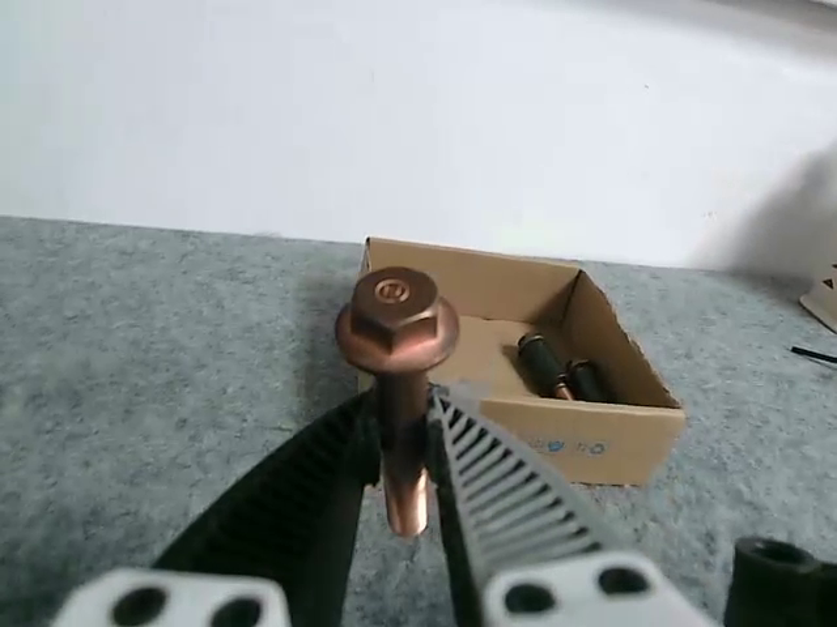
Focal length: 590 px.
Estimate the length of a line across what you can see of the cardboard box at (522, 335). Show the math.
Actual span ≈ 19.8 cm
Edge pixels: (391, 240), (671, 444)
Apparent span = √((671 − 391)² + (444 − 240)²) = 346 px
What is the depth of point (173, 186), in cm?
42.6
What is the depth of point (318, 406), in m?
0.31
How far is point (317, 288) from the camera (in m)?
0.41
